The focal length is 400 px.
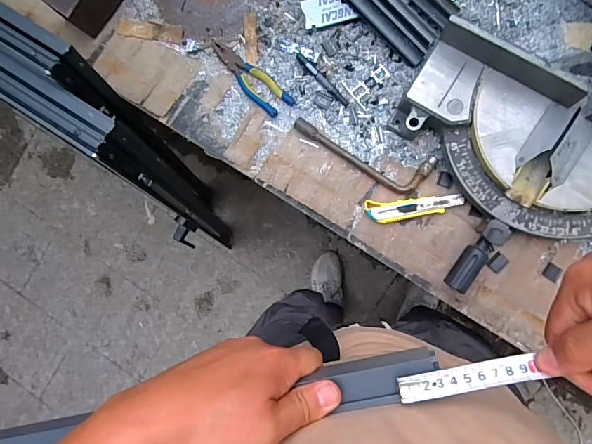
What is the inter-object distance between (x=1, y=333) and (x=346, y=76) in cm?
161.6

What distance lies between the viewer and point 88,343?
1529 mm

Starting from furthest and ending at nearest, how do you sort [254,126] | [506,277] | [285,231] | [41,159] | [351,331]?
[41,159]
[285,231]
[254,126]
[506,277]
[351,331]

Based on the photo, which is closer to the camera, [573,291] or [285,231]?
[573,291]

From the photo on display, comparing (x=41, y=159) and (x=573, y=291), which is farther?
(x=41, y=159)

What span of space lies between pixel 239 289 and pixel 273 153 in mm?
815

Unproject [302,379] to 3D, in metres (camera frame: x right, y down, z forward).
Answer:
(0.005, 0.126, 0.318)

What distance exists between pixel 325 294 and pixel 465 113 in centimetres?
83.1

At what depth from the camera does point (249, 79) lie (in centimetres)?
76.5

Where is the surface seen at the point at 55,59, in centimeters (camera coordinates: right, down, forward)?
(-36.8, -24.9, 62.4)

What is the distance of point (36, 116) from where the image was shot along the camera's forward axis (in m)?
0.588

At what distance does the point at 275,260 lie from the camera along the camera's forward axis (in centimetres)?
144.2

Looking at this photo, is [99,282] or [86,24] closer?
[86,24]

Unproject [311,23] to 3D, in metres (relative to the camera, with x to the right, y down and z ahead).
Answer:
(0.030, -0.374, 0.751)

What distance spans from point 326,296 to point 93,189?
972mm

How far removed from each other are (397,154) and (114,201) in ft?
3.915

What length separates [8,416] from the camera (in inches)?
61.07

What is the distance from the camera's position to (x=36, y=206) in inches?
62.56

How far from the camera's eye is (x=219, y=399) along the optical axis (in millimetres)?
270

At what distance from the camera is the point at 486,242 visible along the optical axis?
2.073ft

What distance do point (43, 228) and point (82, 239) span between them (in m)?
0.171

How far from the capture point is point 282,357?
315 mm

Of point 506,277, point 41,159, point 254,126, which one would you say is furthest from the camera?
point 41,159
